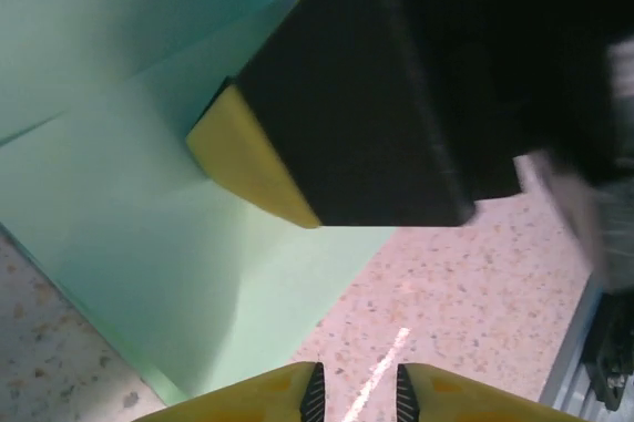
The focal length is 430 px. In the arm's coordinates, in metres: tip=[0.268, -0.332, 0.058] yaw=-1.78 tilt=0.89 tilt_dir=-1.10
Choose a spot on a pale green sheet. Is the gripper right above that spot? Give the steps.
Pale green sheet: at (205, 289)
Spot straight below the gripper: (252, 346)
Gap right in the image: about -0.015 m
Gap up in the image: about 0.017 m
Image right, in the arm's axes = (cos(yaw), sin(yaw)) = (cos(-1.78), sin(-1.78)) = (-0.208, -0.978)
Image up, in the arm's axes = (-sin(yaw), cos(yaw)) = (0.978, -0.208)
Move = gap right * image right + gap up * image up = -0.015 * (-0.208, -0.978) + 0.017 * (0.978, -0.208) = (0.020, 0.011) m
New position = tip + move = (0.268, -0.332) + (0.020, 0.011) = (0.288, -0.321) m
Length of the move = sqrt(0.020^2 + 0.011^2) = 0.023 m
Lined up (within 0.02 m)? 0.023 >= 0.02, so no
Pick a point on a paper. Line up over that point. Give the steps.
Paper: at (84, 23)
Spot straight below the gripper: (252, 346)
Gap right in the image: about -0.046 m
Gap up in the image: about 0.080 m
Image right, in the arm's axes = (cos(yaw), sin(yaw)) = (cos(-1.78), sin(-1.78)) = (-0.208, -0.978)
Image up, in the arm's axes = (-sin(yaw), cos(yaw)) = (0.978, -0.208)
Move = gap right * image right + gap up * image up = -0.046 * (-0.208, -0.978) + 0.080 * (0.978, -0.208) = (0.088, 0.028) m
New position = tip + move = (0.268, -0.332) + (0.088, 0.028) = (0.356, -0.304) m
Length of the move = sqrt(0.088^2 + 0.028^2) = 0.092 m
Lined up to begin with (within 0.02 m)? 0.092 >= 0.02, so no
